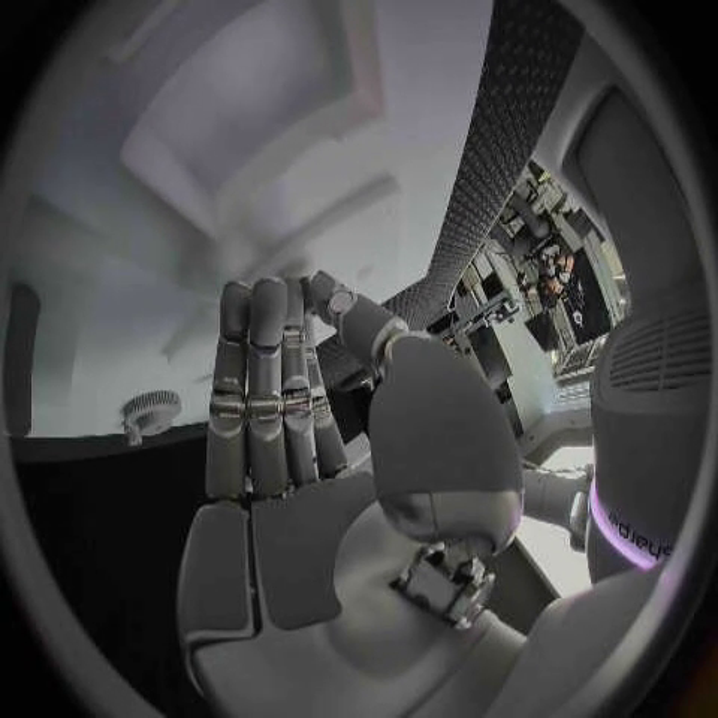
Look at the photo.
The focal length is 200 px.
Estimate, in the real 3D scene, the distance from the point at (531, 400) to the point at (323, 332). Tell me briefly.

Estimated: 3.47 m.

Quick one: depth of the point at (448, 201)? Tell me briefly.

Maybe 0.13 m.

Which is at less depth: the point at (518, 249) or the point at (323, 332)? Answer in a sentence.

The closer one is the point at (323, 332).

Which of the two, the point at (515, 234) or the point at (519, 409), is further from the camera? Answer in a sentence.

I think the point at (519, 409).

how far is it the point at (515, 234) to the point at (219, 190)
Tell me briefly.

Around 2.58 m.

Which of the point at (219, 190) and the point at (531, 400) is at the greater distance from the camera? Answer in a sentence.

The point at (531, 400) is more distant.

